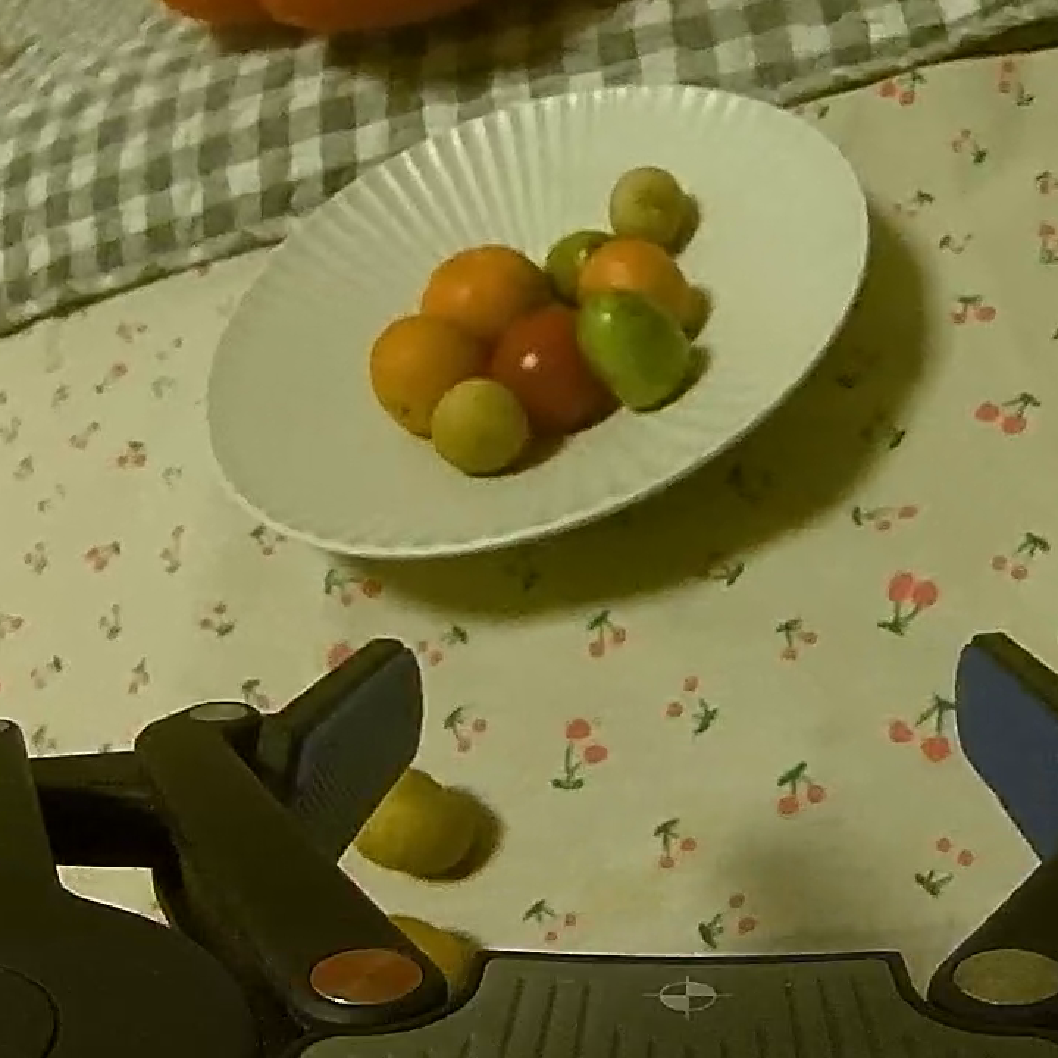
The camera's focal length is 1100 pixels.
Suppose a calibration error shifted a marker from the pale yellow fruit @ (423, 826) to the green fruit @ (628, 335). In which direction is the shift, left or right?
right
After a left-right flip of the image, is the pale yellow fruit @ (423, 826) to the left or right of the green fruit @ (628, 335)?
right
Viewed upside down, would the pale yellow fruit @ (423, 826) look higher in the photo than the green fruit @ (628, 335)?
yes
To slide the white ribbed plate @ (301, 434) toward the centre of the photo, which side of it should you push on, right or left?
left
